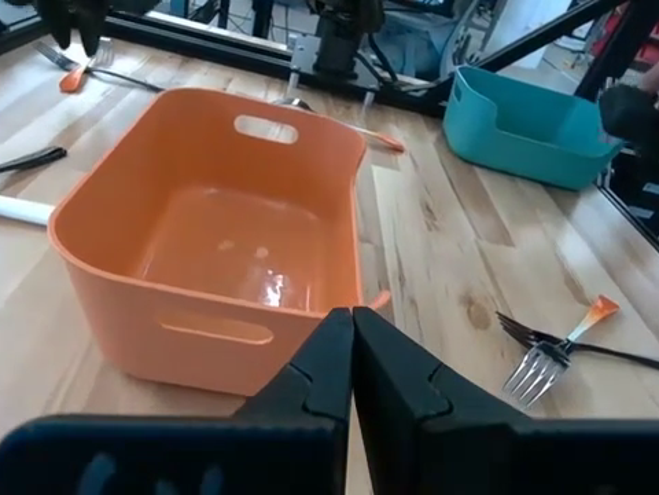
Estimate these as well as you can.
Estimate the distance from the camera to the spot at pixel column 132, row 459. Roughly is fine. I'd estimate 3 centimetres.
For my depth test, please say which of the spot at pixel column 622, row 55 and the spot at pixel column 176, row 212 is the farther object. I'd go with the spot at pixel column 622, row 55.
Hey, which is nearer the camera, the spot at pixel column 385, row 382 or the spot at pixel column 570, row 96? The nearer one is the spot at pixel column 385, row 382.
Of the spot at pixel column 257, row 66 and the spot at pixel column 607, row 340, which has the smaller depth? Pretty sure it's the spot at pixel column 607, row 340.
